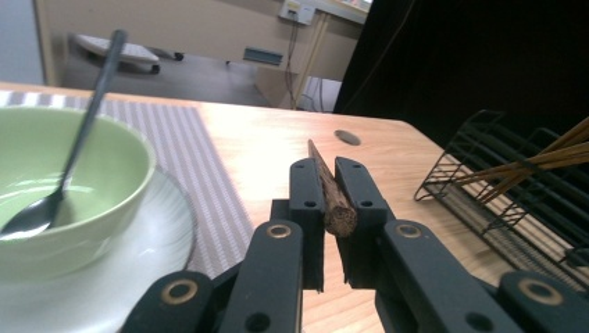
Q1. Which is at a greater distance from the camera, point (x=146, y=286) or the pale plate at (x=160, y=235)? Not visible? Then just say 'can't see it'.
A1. the pale plate at (x=160, y=235)

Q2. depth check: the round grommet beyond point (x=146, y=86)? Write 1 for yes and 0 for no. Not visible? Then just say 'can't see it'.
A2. 0

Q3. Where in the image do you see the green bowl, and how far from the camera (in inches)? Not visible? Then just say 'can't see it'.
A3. (x=77, y=181), 8.7 in

